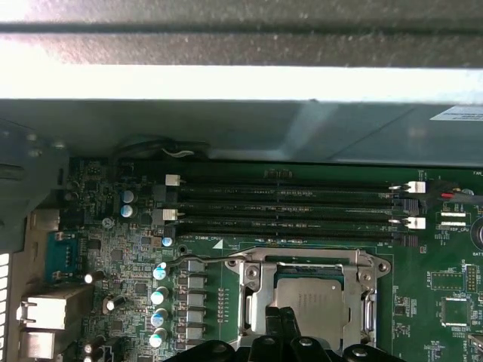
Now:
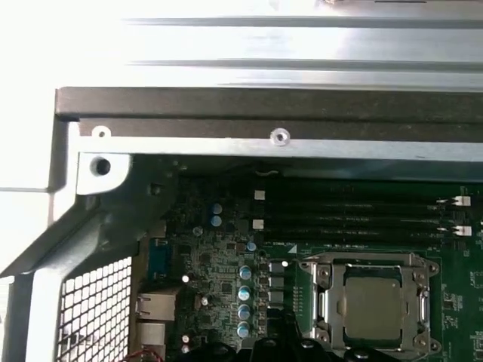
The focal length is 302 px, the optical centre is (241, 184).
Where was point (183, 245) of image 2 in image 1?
[92, 239]
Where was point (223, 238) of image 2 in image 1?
[138, 231]
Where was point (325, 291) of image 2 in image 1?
[253, 294]
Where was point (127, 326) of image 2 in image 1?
[2, 336]
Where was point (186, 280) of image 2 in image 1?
[89, 280]
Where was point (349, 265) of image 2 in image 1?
[282, 263]
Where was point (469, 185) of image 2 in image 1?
[428, 168]
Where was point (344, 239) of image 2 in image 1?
[277, 233]
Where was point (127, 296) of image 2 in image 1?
[3, 301]
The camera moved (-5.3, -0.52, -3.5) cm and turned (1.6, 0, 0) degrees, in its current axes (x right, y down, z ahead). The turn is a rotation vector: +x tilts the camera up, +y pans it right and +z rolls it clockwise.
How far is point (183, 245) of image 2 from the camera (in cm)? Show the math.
Same point in image 1: (92, 239)
Lens distortion: small
With the camera's turn undone = (92, 239) rotated by (-1.6, 0, 0) degrees = (91, 248)
Disparity in x = 91 - 183 = -92 px
Pixels from centre = 91 - 241 = -150 px
Depth = (focal length × move right - pixels from centre × move ahead) / disparity = (302 × (-5.3) - (-150) × (-3.5)) / (-92) = (-1600.6 - 525) / (-92) = -2125.6 / (-92) = 23.1 cm
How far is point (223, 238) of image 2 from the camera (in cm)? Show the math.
Same point in image 1: (138, 231)
Lens distortion: small
With the camera's turn undone = (138, 231) rotated by (-1.6, 0, 0) degrees = (138, 240)
Disparity in x = 138 - 223 = -85 px
Pixels from centre = 138 - 241 = -103 px
Depth = (focal length × move right - pixels from centre × move ahead) / disparity = (302 × (-5.3) - (-103) × (-3.5)) / (-85) = (-1600.6 - 360.5) / (-85) = -1961.1 / (-85) = 23.1 cm
